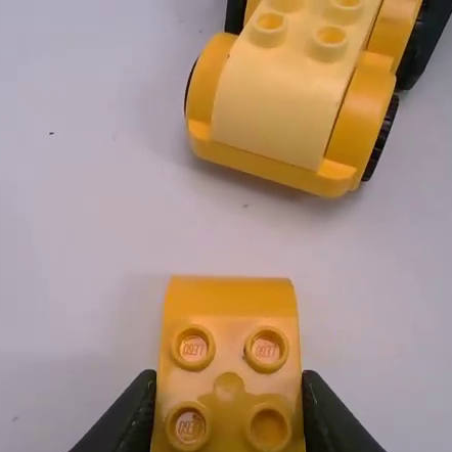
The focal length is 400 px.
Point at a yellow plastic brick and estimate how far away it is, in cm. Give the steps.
Pixel: (289, 66)
Endpoints: (233, 46), (345, 88)
Size in the image = √((345 - 233)² + (88 - 46)²) = 120 px
Actual size ≈ 3.1 cm
Depth = focal length × actual size / size in the image = 400 × 3.1 / 120 = 10.3 cm
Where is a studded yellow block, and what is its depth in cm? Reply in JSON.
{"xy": [228, 434], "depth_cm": 8.5}
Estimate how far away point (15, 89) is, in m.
0.154
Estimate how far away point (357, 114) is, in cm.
10.1
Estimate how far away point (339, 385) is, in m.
0.105
